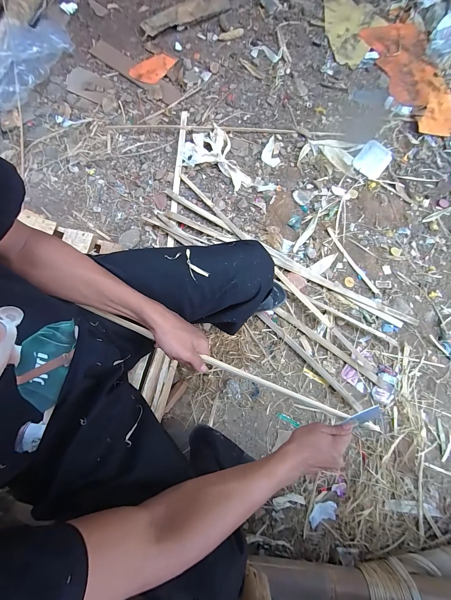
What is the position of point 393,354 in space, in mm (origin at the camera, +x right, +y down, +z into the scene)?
(574, 187, 844)

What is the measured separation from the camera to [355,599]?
47.7cm

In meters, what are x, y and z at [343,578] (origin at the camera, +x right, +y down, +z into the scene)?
(0.238, 0.560, 0.496)

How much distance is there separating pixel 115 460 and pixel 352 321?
775 millimetres

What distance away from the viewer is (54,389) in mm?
325

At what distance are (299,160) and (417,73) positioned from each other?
2.252 ft

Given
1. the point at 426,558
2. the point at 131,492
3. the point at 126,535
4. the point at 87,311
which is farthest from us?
the point at 426,558

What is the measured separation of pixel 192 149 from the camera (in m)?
1.00

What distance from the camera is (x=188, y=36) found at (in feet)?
3.77

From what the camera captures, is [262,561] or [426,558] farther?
[426,558]

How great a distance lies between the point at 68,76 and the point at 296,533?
1.91 m

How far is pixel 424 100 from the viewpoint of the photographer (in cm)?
104.2

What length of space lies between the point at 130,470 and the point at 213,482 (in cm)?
11.7

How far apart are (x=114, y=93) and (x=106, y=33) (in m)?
0.34

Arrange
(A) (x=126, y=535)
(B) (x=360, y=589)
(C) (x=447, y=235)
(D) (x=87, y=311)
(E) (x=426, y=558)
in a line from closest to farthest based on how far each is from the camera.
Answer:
(A) (x=126, y=535) → (D) (x=87, y=311) → (B) (x=360, y=589) → (E) (x=426, y=558) → (C) (x=447, y=235)

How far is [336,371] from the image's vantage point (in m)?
0.83

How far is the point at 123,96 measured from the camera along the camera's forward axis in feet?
3.48

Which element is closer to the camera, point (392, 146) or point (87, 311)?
point (87, 311)

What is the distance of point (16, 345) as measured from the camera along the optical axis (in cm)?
28.7

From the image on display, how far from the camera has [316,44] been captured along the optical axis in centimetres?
115.1

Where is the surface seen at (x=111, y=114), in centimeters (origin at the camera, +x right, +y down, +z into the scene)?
(-48.6, -78.8, 104.7)

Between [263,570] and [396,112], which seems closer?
[263,570]

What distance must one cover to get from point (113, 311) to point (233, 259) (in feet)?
0.66
